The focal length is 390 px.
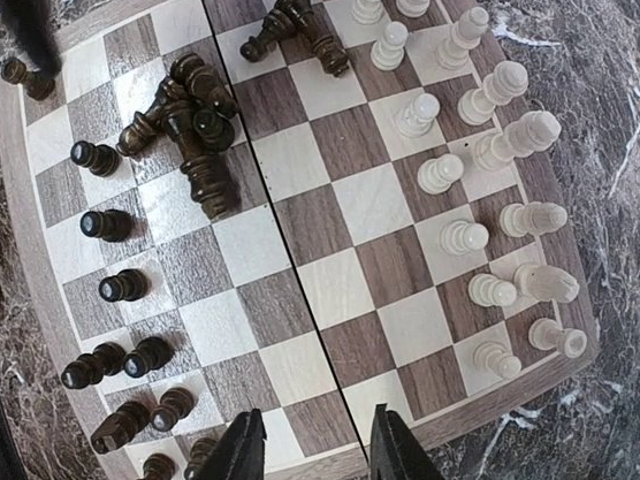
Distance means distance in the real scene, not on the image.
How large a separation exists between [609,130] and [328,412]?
247 millimetres

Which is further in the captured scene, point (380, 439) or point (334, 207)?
point (334, 207)

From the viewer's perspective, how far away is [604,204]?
0.683 ft

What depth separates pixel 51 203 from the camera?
174 millimetres

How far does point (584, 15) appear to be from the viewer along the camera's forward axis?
20.9 centimetres

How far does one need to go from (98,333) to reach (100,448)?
0.196ft

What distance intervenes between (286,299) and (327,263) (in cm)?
2.5

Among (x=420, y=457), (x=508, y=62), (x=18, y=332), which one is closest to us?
(x=420, y=457)

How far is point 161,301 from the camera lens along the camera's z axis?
17.5 cm

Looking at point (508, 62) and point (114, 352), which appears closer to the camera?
point (508, 62)

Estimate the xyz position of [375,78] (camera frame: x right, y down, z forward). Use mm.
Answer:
(27, -78, 179)

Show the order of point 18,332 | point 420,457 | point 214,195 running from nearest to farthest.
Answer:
point 420,457 → point 214,195 → point 18,332

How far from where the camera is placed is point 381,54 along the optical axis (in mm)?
169

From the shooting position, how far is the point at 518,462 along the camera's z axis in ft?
0.675

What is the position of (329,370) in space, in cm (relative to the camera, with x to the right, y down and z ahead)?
(0.5, 6.0, 17.6)

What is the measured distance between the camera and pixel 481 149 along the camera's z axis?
0.172 metres

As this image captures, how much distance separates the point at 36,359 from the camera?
7.74 inches

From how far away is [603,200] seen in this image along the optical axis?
0.208 metres

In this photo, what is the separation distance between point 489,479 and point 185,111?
0.272 metres

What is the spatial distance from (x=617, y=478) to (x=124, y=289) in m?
0.360

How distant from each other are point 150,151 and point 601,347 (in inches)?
11.46

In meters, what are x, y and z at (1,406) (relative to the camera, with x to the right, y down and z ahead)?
(-0.220, 0.118, 0.195)

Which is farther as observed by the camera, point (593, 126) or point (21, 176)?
point (593, 126)
